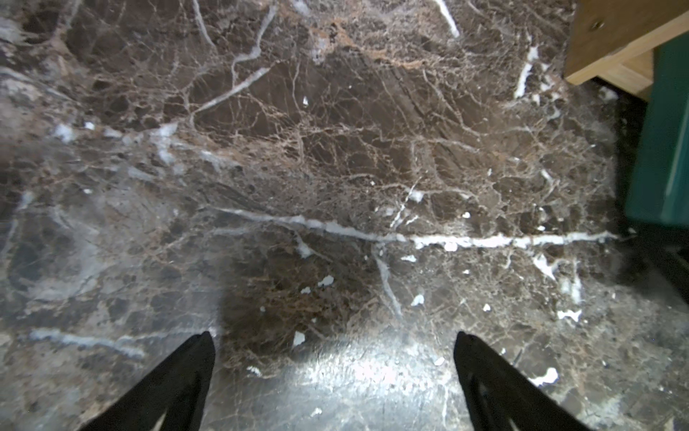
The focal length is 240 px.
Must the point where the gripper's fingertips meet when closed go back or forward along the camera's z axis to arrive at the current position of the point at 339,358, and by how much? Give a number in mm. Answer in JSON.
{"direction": "forward", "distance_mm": 33}

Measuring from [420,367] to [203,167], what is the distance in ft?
0.509

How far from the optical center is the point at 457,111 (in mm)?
151

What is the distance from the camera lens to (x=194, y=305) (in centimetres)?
11.9

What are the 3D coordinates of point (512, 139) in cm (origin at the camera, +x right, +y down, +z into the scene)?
(11.3, -4.3, 15.7)

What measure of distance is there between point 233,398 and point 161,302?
57 millimetres

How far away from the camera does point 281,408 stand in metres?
0.122

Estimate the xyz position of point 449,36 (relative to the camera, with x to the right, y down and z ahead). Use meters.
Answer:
(0.071, -0.104, 0.154)

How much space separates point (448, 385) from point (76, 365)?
185 mm

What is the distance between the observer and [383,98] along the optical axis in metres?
0.143

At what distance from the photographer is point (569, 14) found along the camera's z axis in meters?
0.172

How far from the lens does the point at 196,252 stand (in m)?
0.120

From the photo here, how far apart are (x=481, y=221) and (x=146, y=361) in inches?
7.53

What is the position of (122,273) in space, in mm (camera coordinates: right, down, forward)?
(-103, 28, 114)

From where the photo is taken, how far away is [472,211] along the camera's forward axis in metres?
0.148

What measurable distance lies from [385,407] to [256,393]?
0.226 feet

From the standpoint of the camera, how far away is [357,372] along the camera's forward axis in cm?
13.0

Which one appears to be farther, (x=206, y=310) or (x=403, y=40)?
(x=403, y=40)

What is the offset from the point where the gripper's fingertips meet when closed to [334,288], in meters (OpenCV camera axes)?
(-0.003, -0.011, 0.035)

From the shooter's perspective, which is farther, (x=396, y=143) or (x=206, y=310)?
(x=396, y=143)

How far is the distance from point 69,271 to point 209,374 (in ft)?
0.274

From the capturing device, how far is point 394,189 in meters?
0.140

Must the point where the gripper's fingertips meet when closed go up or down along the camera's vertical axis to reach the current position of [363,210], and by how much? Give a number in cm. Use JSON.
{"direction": "up", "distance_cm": 5.0}

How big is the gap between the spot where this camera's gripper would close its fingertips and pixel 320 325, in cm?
3.5
